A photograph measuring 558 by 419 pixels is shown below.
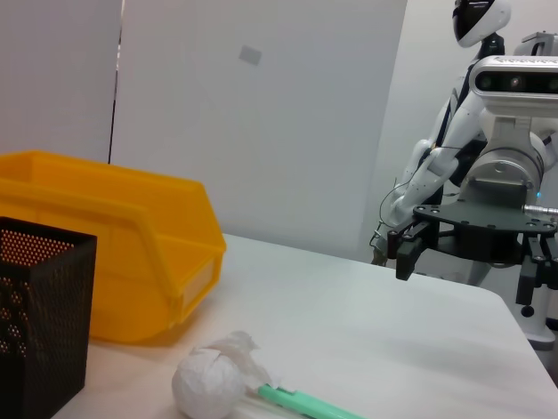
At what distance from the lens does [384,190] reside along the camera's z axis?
2555 millimetres

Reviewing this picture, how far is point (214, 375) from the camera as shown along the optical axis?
350 mm

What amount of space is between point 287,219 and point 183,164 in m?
0.182

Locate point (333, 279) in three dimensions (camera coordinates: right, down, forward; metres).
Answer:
(0.069, 0.089, 0.688)

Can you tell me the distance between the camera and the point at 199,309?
54.0 cm

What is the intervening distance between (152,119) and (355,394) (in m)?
0.552

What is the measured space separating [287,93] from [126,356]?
0.476 meters

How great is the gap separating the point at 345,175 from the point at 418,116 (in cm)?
178.0

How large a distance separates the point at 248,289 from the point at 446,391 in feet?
0.783

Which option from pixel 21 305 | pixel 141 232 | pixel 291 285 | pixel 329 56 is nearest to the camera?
pixel 21 305

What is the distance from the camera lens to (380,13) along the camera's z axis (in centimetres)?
74.7

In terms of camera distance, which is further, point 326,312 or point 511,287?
point 511,287

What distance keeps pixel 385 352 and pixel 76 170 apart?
353 mm

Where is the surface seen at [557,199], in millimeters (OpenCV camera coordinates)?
(973, -34, 1928)

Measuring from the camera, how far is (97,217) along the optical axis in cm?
41.3

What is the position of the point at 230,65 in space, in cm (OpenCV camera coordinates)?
(-7.0, -21.1, 79.3)

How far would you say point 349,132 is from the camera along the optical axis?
0.785 m

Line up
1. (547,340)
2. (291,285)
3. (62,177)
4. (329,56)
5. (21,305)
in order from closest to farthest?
(21,305)
(62,177)
(291,285)
(329,56)
(547,340)

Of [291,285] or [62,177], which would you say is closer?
[62,177]

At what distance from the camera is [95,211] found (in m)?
0.411

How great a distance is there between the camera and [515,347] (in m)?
0.573

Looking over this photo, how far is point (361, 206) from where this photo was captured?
0.807 metres

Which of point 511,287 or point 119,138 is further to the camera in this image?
point 511,287
